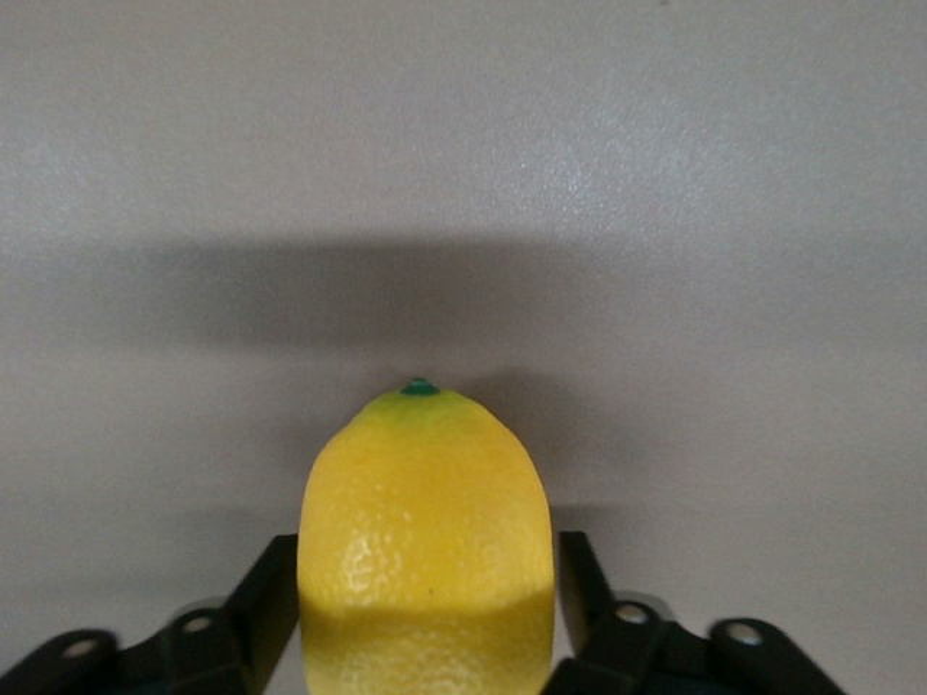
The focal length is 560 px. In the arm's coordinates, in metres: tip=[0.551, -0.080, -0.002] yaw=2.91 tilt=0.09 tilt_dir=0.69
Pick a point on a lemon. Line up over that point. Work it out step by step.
Lemon: at (426, 558)
Spot straight below the gripper: (431, 546)
Offset right in the image ≈ 0.006 m
Offset up in the image ≈ 0.028 m, after correcting for the viewing angle (in raw pixels, the point is below the landing spot)
Image right, in the arm's axes = (cos(yaw), sin(yaw)) = (cos(2.91), sin(2.91)) = (-0.973, 0.230)
Image up, in the arm's axes = (-sin(yaw), cos(yaw)) = (-0.230, -0.973)
Move = offset right × image right + offset up × image up = 0.006 × (-0.973, 0.230) + 0.028 × (-0.230, -0.973) = (-0.012, -0.026) m
New position = tip + move = (0.551, -0.080) + (-0.012, -0.026) = (0.539, -0.106) m
Length of the move = √((-0.012)² + (-0.026)²) = 0.029 m
Lined up to begin with (within 0.02 m)? 0.029 ≥ 0.02, so no
